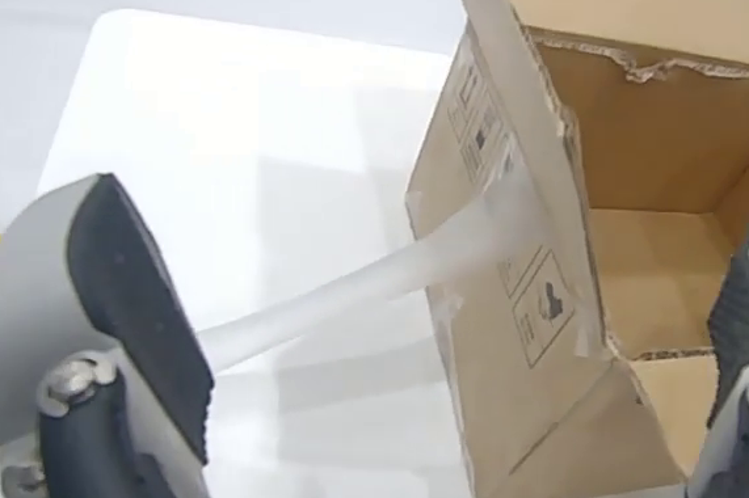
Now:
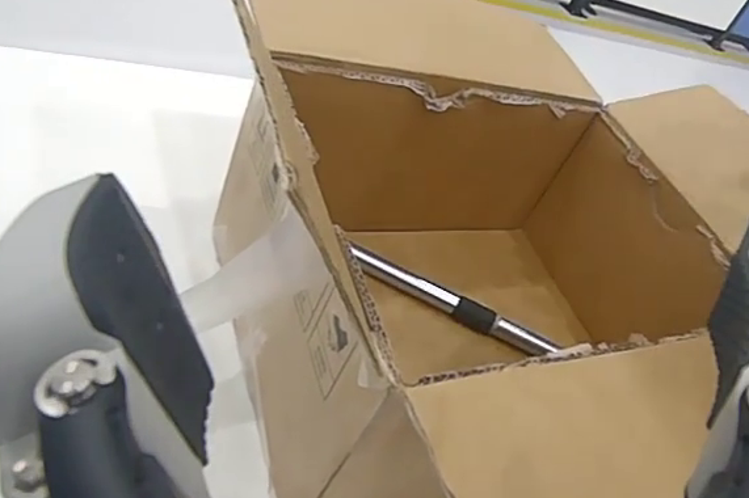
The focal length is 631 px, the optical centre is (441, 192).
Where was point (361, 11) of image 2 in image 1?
out of view
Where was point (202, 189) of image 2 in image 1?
[396, 159]
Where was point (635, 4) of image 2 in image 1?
out of view
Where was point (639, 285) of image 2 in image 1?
out of view
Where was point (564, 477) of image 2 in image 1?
out of view
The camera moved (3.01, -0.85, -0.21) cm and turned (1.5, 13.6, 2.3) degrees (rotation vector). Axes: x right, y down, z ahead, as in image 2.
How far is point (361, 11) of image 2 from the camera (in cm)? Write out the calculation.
In image 1: out of view, so can't triangulate
Depth: about 46.6 cm
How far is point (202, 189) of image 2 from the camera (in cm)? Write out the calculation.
In image 1: (396, 159)
Lens distortion: small
With the camera's turn undone = (396, 159) rotated by (-1.5, -13.6, -2.3) degrees = (239, 179)
Parallax in x = 239 - 202 = 37 px
Pixels from centre = 239 - 441 = -202 px
Depth = (focal length * move right - pixels from centre * move ahead) / parallax = (631 * 3.01 - (-202) * (-0.21)) / 37 = (1899.31 - 42.42) / 37 = 1856.89 / 37 = 50.2 cm
